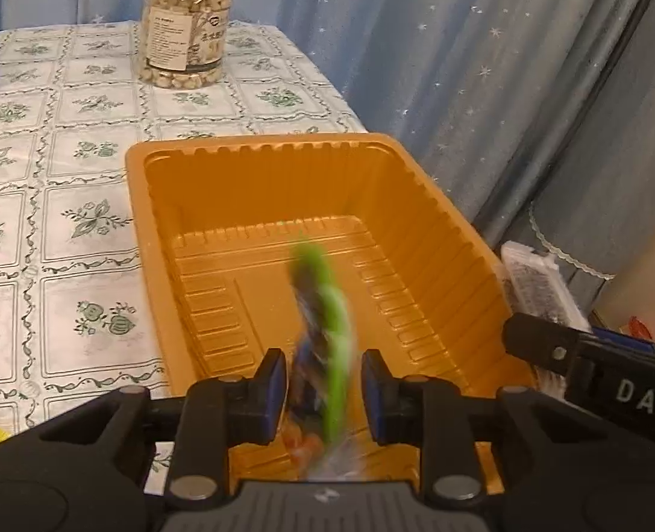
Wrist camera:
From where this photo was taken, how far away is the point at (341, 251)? 35.0cm
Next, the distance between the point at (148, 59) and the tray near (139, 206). 28.9cm
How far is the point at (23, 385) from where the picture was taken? 20.5cm
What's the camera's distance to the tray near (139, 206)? 23.4cm
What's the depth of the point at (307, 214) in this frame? 35.8cm
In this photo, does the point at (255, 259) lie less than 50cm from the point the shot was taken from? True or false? True
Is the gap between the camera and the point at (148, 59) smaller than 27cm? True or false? False
